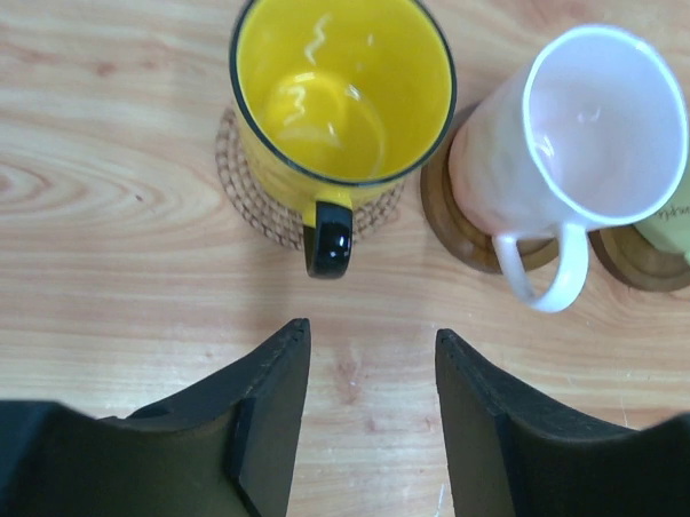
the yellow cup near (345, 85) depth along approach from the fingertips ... 5.7in
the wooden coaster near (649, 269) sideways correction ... 7.4in to the right
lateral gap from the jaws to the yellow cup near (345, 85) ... 0.7in to the left
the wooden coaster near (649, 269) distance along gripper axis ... 4.8in
